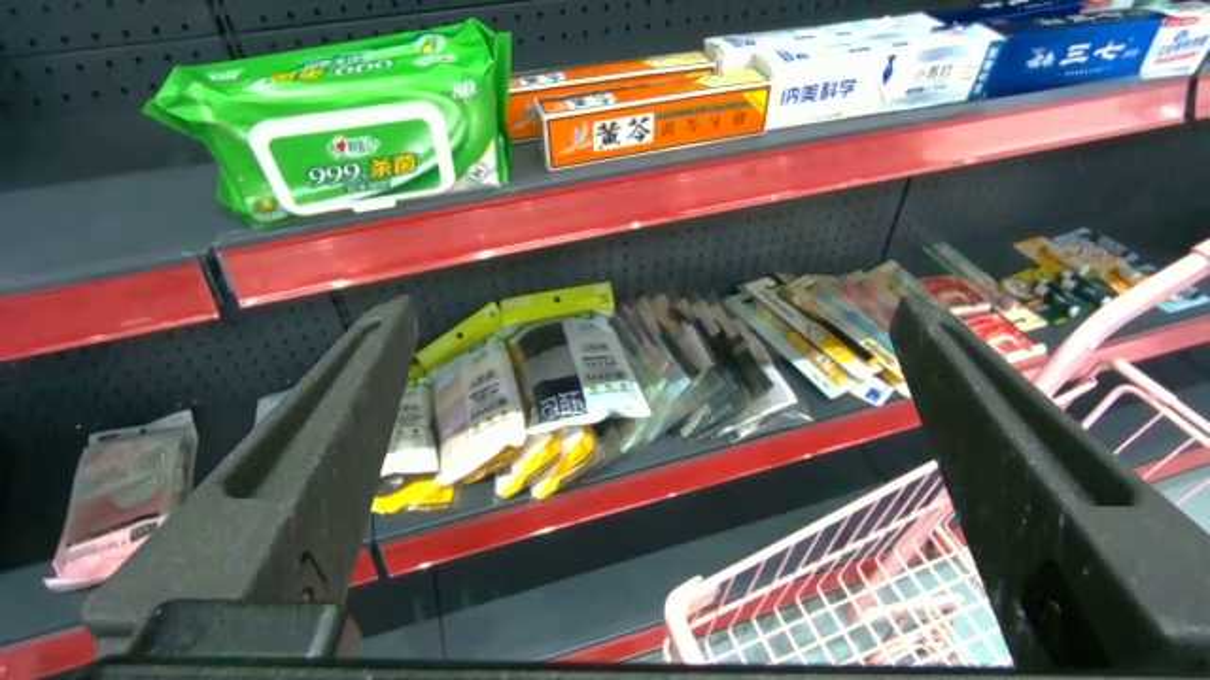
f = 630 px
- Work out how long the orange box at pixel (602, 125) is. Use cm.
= 17.9
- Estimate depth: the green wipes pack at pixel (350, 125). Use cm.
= 37.7
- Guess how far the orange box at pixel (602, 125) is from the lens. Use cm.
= 46.1
